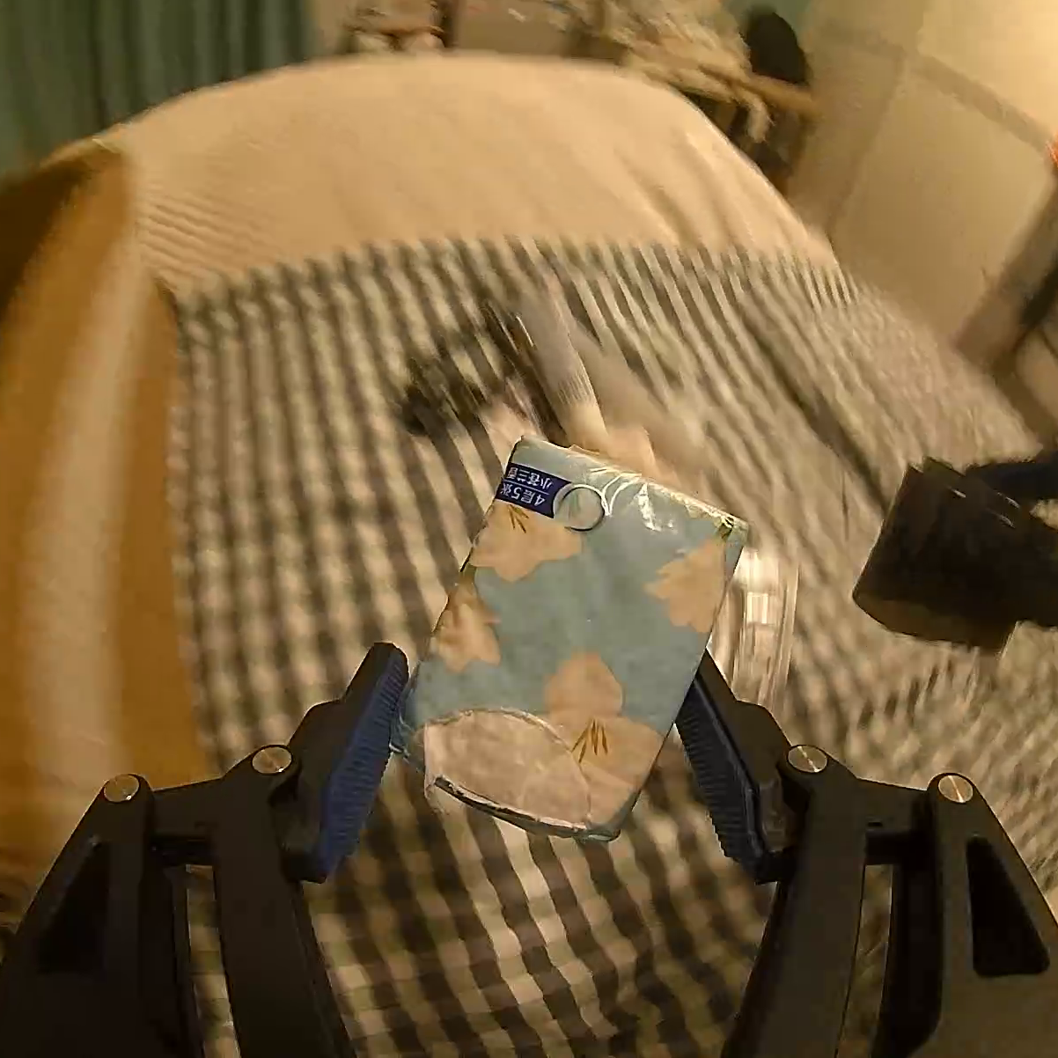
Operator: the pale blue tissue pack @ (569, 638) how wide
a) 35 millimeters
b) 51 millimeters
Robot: b
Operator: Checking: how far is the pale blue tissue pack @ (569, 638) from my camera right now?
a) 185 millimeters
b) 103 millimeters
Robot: b
